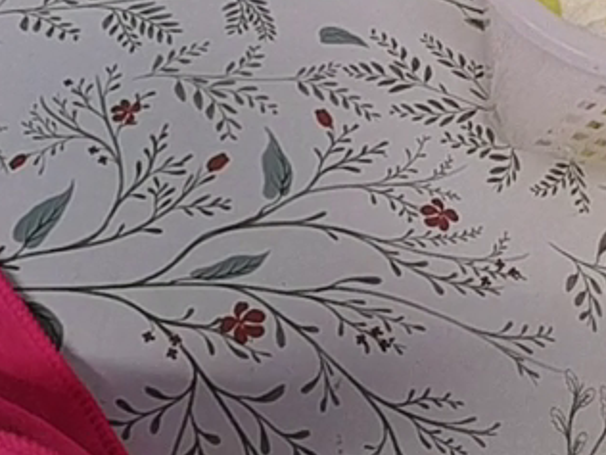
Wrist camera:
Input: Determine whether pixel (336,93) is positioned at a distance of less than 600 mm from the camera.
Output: Yes
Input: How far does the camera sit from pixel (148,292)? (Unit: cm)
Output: About 23.5 cm
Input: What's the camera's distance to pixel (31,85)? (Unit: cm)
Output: About 27.1 cm
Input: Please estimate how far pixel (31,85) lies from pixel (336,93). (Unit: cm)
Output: About 13.7 cm
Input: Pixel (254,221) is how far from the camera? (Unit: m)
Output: About 0.252 m
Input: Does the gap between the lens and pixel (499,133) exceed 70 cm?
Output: No
